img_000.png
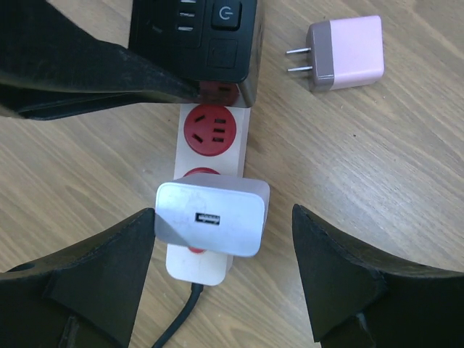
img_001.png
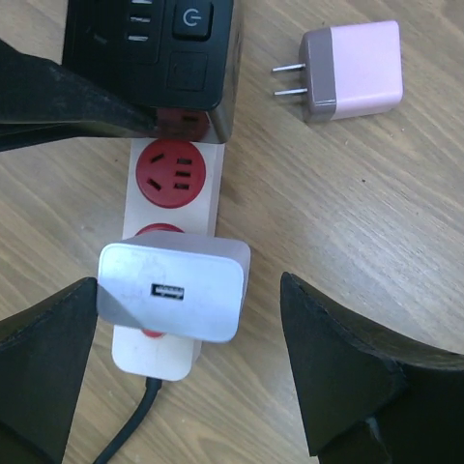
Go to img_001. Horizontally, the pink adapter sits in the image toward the right.
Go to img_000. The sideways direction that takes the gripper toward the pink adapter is right.
